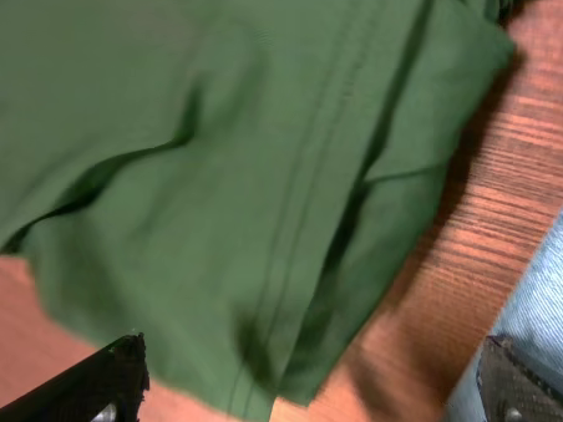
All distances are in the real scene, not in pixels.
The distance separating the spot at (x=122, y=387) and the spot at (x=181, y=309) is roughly 5.3 centimetres.
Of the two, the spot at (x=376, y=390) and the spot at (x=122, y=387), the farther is the spot at (x=376, y=390).
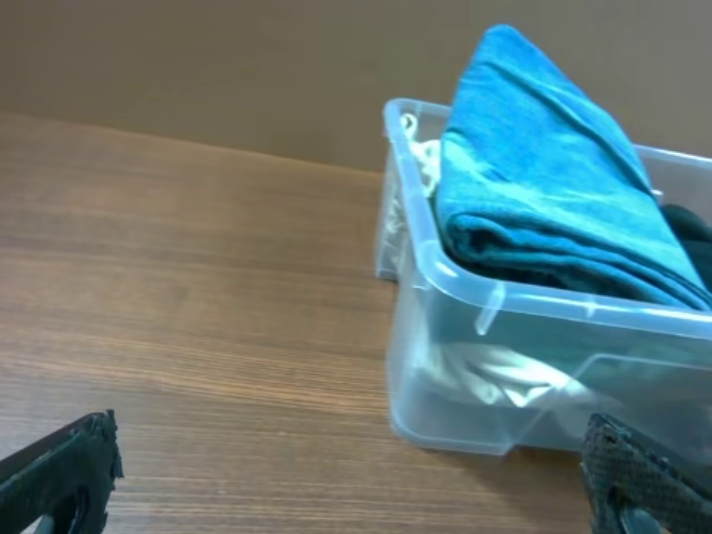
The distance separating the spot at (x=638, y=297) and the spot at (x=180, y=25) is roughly 51.5 centimetres.
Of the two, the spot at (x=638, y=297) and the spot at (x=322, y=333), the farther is the spot at (x=322, y=333).
